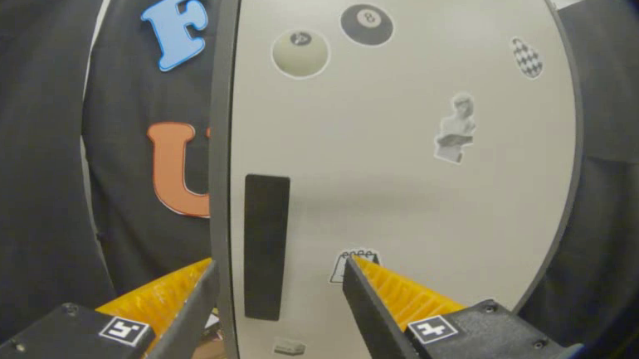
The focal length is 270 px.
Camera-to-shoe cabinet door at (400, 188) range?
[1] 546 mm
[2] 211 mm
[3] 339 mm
2
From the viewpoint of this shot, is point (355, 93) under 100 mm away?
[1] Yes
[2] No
2
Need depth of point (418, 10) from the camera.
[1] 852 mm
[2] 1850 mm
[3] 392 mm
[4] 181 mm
4
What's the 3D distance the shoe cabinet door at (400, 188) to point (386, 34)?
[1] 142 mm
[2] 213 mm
1
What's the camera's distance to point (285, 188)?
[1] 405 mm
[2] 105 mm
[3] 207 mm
3
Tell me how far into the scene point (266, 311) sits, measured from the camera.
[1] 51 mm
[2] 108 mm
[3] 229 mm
3
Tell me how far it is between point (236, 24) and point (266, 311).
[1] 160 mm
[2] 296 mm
2
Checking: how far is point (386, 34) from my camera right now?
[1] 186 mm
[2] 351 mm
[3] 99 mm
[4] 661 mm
1
